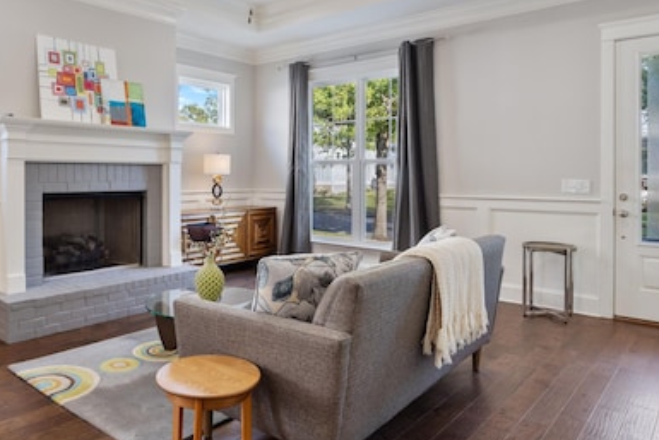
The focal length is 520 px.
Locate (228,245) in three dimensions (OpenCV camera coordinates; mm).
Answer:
(-1244, 309, 6190)

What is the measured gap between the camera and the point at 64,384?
9.39 feet

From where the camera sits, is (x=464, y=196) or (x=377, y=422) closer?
(x=377, y=422)

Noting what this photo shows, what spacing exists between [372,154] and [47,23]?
3.73 metres

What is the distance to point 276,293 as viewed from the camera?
7.14ft

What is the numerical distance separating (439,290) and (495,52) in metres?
3.58

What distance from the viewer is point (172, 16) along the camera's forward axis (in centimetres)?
502

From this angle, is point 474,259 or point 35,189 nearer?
point 474,259

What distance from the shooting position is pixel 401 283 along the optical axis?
2249 mm

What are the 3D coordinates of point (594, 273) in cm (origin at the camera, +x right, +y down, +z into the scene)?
(224, 45, 495)

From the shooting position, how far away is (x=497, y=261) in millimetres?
3355

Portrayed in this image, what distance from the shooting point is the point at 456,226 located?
5604mm

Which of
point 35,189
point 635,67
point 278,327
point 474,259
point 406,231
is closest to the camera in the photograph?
point 278,327

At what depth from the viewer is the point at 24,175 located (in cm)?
386

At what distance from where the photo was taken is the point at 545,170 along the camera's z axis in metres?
5.14

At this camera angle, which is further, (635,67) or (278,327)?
(635,67)

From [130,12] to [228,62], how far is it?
6.78 feet

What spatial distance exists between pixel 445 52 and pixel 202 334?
4334 mm

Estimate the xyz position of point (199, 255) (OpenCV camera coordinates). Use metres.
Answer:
(-1.46, 0.40, 5.64)

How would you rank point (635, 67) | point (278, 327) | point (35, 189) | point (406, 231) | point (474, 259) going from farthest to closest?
point (406, 231) → point (635, 67) → point (35, 189) → point (474, 259) → point (278, 327)

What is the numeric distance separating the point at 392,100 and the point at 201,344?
14.6 feet

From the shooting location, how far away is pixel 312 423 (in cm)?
199

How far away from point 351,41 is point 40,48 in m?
3.42
